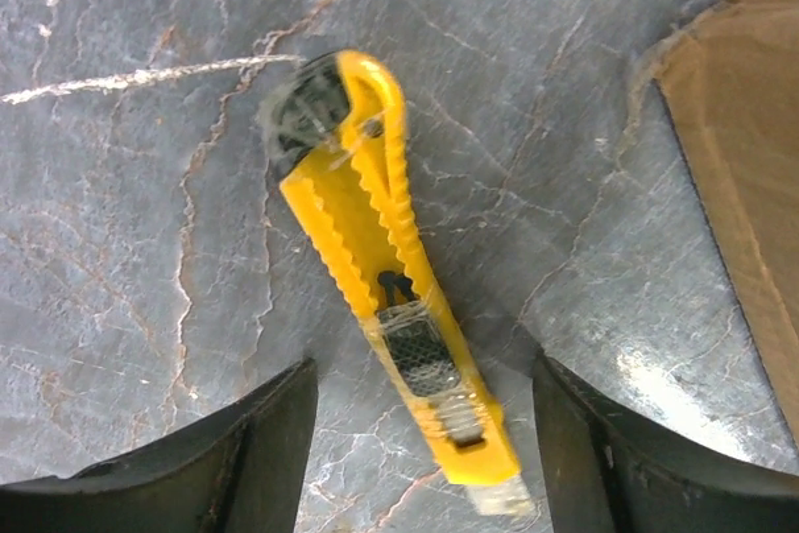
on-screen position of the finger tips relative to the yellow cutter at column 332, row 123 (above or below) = below
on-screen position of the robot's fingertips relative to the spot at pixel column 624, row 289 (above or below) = below
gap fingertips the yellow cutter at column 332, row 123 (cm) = 7.3
